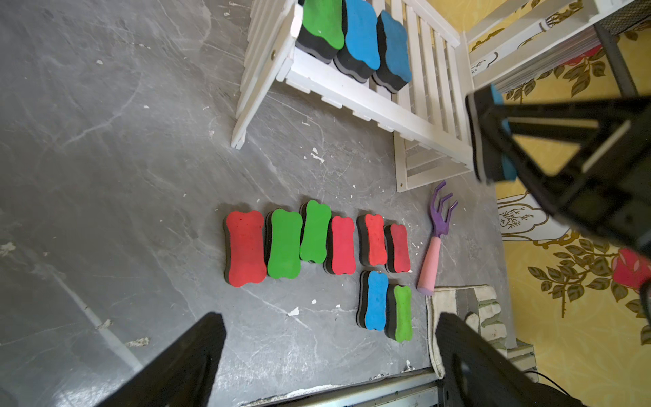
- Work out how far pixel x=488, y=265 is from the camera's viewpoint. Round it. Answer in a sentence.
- The depth of pixel x=488, y=265 is 0.55 meters.
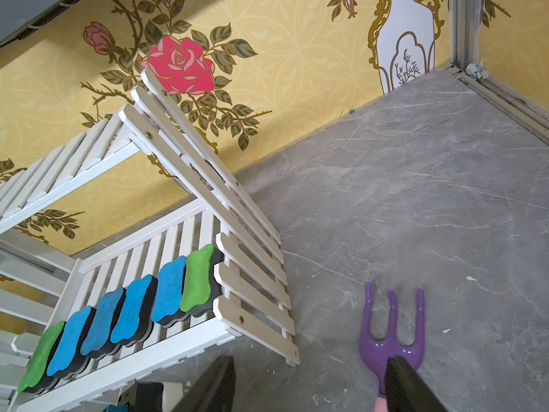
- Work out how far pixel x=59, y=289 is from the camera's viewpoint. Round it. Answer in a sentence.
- The depth of pixel x=59, y=289 is 0.42 meters.
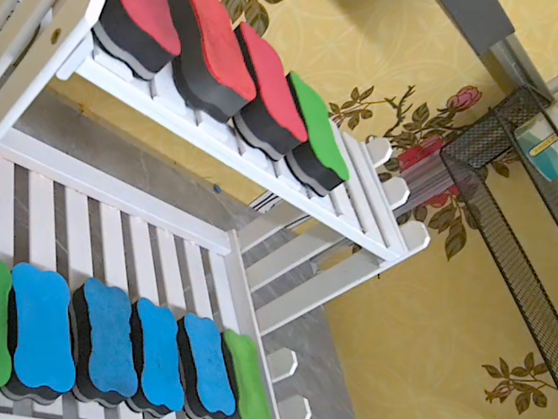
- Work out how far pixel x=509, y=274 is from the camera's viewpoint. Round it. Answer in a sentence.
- The depth of pixel x=509, y=274 is 0.81 meters.
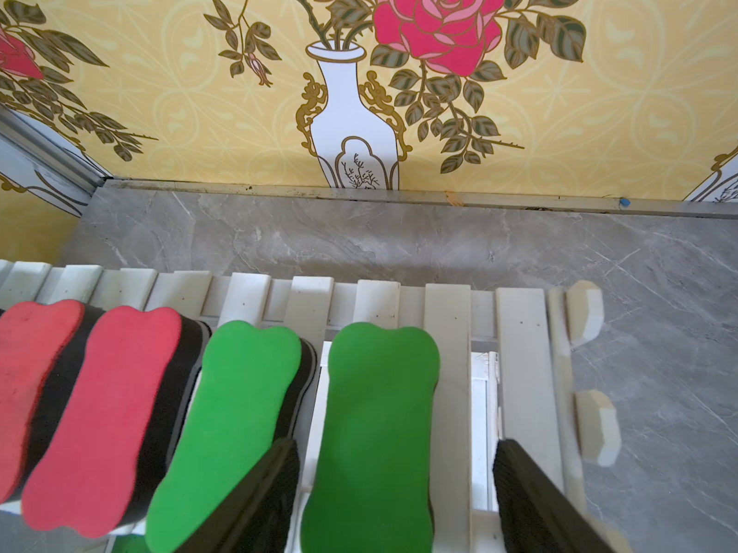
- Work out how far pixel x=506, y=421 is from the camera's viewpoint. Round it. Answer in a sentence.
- The depth of pixel x=506, y=421 is 0.11 meters.
